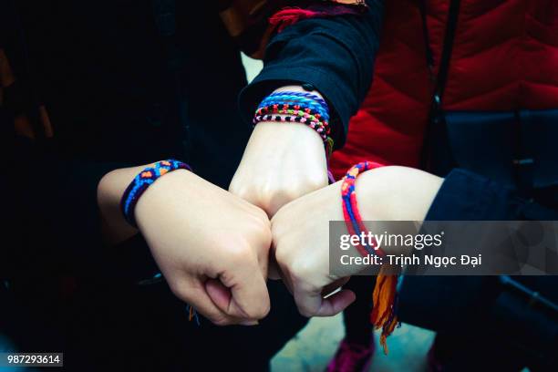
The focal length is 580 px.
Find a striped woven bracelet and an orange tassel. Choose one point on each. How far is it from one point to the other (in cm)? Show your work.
Striped woven bracelet: at (383, 278), depth: about 41.6 cm
Orange tassel: at (384, 305), depth: about 41.8 cm
Gap in the image plane: about 2.0 cm
Depth gap = 41.8 - 41.6 = 0.2 cm
Straight-line distance = sqrt(gap in the image plane^2 + depth gap^2) = sqrt(2.0^2 + 0.2^2) = 2.0 cm
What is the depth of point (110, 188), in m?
0.439
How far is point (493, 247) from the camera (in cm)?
35.7
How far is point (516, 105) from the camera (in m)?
0.567
